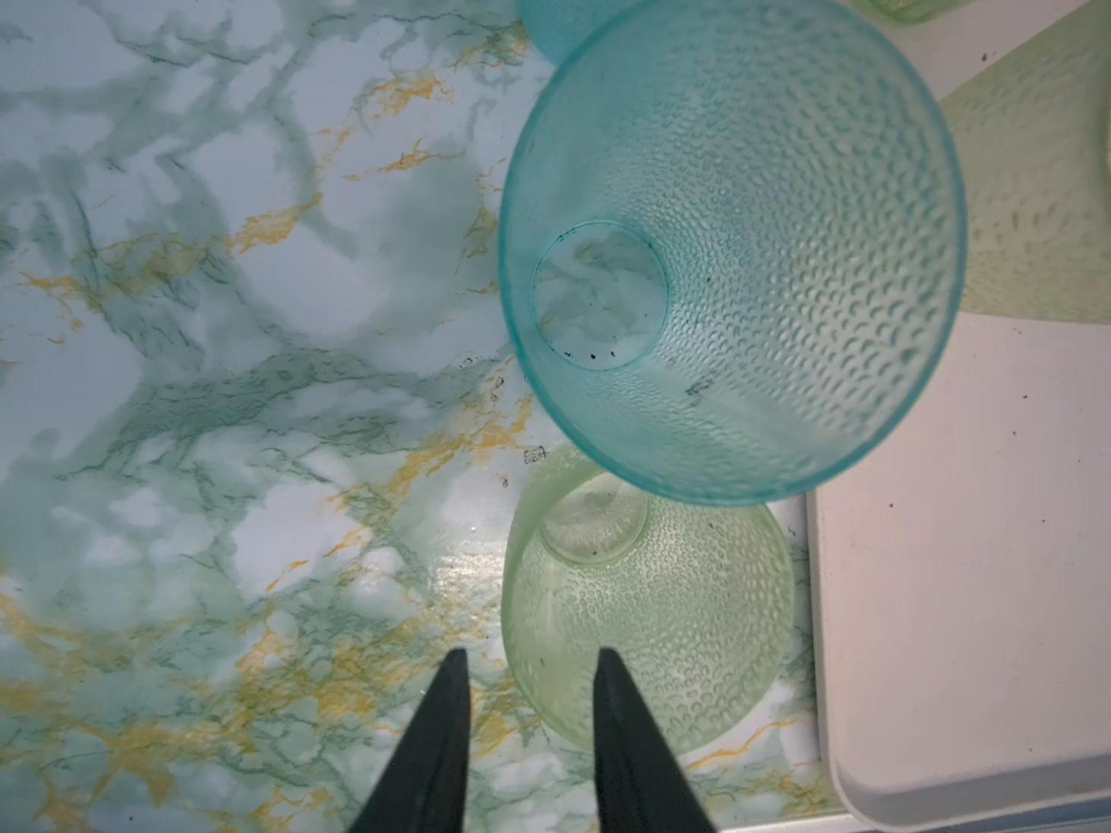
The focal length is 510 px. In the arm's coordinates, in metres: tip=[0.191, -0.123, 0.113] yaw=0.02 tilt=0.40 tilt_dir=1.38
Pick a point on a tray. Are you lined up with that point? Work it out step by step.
Tray: at (1028, 552)
Going straight down, the gripper lands at: (499, 500)
Error right in the image ≈ 0.224 m
Error up in the image ≈ -0.025 m
Image right, in the arm's axes = (cos(yaw), sin(yaw)) = (cos(0.02), sin(0.02)) = (1.000, 0.020)
Image up, in the arm's axes = (-sin(yaw), cos(yaw)) = (-0.020, 1.000)
Move = error right × image right + error up × image up = 0.224 × (1.000, 0.020) + (-0.025) × (-0.020, 1.000) = (0.225, -0.021) m
Goal = tip + move = (0.191, -0.123) + (0.225, -0.021) = (0.416, -0.144) m
Distance to move = √(0.225² + (-0.021)²) = 0.226 m
Lined up (within 0.02 m)? 0.226 ≥ 0.02, so no
